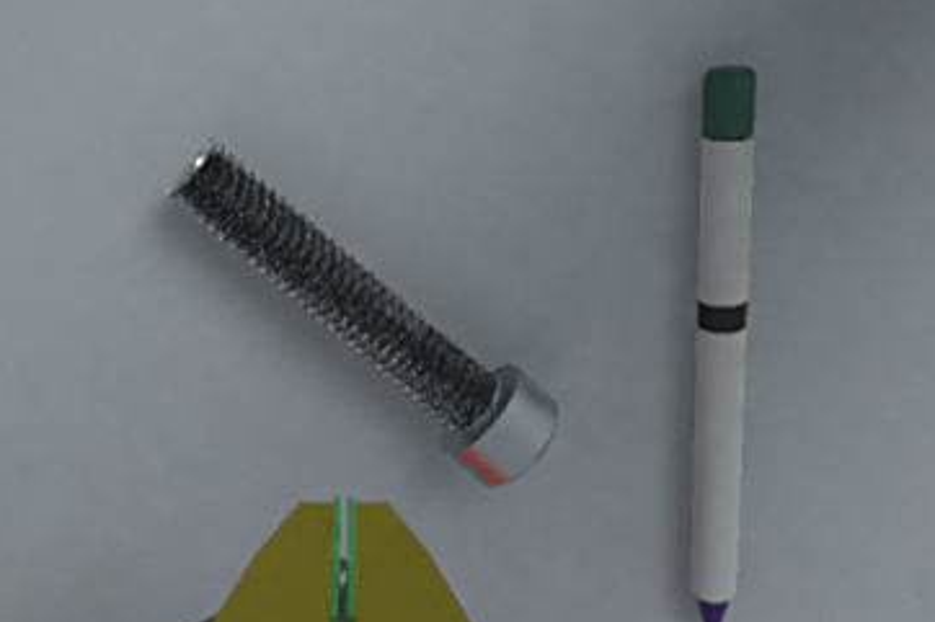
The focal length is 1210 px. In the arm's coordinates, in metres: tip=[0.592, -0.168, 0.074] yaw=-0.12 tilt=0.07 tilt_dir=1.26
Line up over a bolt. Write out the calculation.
Bolt: pixel (375, 321)
Going straight down, the gripper lands at: (341, 237)
Offset right in the picture ~ 0.008 m
Offset up in the picture ~ -0.013 m
Picture right, in the arm's axes = (cos(yaw), sin(yaw)) = (cos(-0.12), sin(-0.12)) = (0.993, -0.120)
Picture up, in the arm's axes = (-sin(yaw), cos(yaw)) = (0.120, 0.993)
Move = offset right * picture right + offset up * picture up = 0.008 * (0.993, -0.120) + (-0.013) * (0.120, 0.993) = (0.006, -0.014) m
Goal = tip + move = (0.592, -0.168) + (0.006, -0.014) = (0.598, -0.182) m
Distance to move = sqrt(0.006**2 + (-0.014)**2) = 0.015 m
Lined up before the move (within 0.02 m)? 0.015 < 0.02, so yes
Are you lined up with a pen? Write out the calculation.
Pen: pixel (721, 334)
Going straight down, the gripper lands at: (341, 237)
Offset right in the picture ~ 0.084 m
Offset up in the picture ~ -0.018 m
Picture right, in the arm's axes = (cos(yaw), sin(yaw)) = (cos(-0.12), sin(-0.12)) = (0.993, -0.120)
Picture up, in the arm's axes = (-sin(yaw), cos(yaw)) = (0.120, 0.993)
Move = offset right * picture right + offset up * picture up = 0.084 * (0.993, -0.120) + (-0.018) * (0.120, 0.993) = (0.081, -0.028) m
Goal = tip + move = (0.592, -0.168) + (0.081, -0.028) = (0.673, -0.196) m
Distance to move = sqrt(0.081**2 + (-0.028)**2) = 0.086 m
Lined up (within 0.02 m)? 0.086 >= 0.02, so no
